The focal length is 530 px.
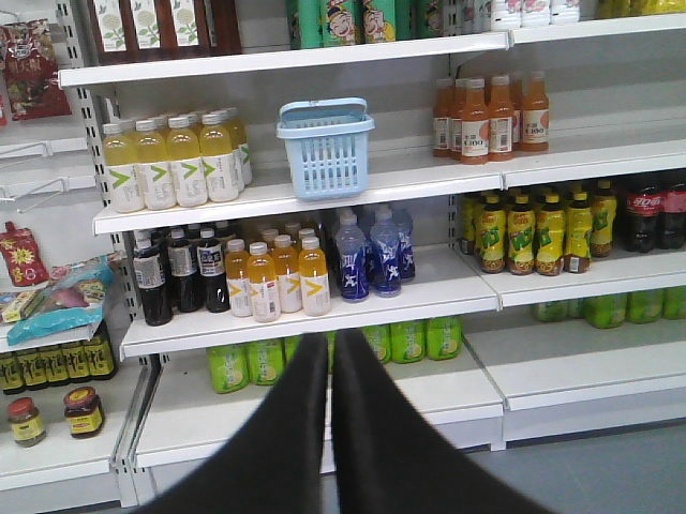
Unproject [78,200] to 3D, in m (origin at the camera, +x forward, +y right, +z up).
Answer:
(1.410, -0.664, 0.094)

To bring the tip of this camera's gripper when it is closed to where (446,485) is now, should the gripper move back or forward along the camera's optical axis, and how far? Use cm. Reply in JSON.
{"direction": "back", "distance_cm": 5.8}

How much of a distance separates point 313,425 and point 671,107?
70.08 inches

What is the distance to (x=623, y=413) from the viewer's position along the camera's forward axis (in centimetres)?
135.6

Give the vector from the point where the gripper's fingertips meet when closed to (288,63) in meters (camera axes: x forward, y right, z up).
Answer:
(0.915, -0.080, 0.368)

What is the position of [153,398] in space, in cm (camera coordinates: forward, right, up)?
(142.4, -47.0, -43.6)

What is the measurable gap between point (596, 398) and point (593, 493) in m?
0.220

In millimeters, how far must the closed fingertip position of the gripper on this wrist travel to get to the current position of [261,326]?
1136

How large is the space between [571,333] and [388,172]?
74.6 cm

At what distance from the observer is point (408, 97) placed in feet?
4.746

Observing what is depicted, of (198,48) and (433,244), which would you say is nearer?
(198,48)

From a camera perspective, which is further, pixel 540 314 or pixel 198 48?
pixel 540 314

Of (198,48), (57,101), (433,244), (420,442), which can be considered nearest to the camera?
(420,442)

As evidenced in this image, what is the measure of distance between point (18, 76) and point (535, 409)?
148.4 centimetres

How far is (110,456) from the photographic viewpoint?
122.8cm

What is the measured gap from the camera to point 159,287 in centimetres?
125.2

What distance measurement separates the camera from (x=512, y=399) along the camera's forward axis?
129.5cm

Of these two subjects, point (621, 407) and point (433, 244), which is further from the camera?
point (433, 244)

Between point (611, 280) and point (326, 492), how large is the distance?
85.5cm

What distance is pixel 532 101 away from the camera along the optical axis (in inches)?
52.16

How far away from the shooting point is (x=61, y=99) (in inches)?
50.85

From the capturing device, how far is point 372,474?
0.215 ft

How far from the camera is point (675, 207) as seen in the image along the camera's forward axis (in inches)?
54.30

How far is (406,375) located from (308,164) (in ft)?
2.219

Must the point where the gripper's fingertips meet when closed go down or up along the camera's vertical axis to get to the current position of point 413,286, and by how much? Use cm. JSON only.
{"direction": "down", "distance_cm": 10.0}

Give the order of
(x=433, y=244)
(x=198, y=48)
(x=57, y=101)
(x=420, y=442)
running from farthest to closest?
1. (x=433, y=244)
2. (x=57, y=101)
3. (x=198, y=48)
4. (x=420, y=442)

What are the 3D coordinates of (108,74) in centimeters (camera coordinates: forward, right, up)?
(99.5, -41.3, 30.3)
